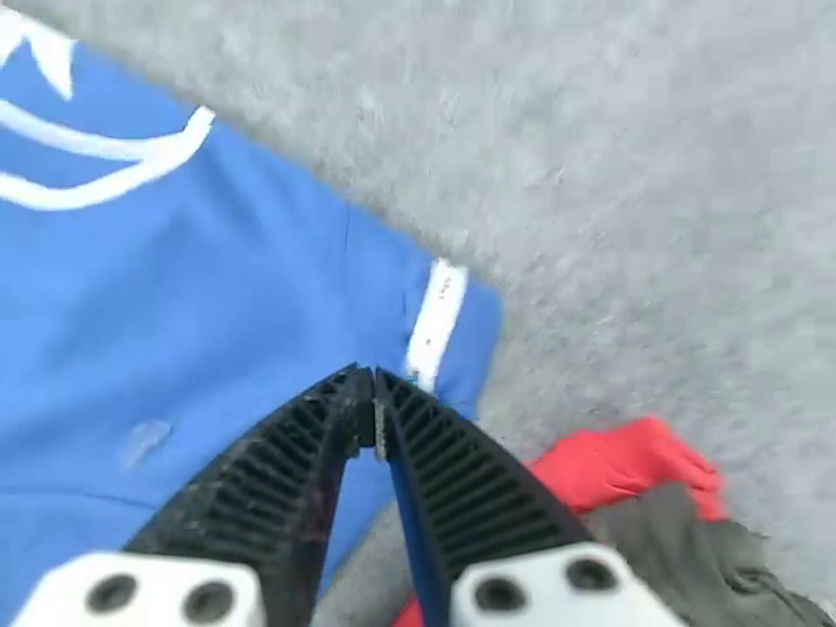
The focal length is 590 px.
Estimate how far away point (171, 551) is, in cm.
8.1
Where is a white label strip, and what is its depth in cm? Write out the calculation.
Position in the image: (434, 320)
Opposite edges: (416, 319), (452, 330)
Size in the image = √((452 − 416)² + (330 − 319)²) = 38 px
Real size ≈ 1.4 cm
Depth = focal length × real size / size in the image = 590 × 1.4 / 38 = 21.7 cm
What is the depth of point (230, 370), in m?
0.20
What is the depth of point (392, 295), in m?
0.21
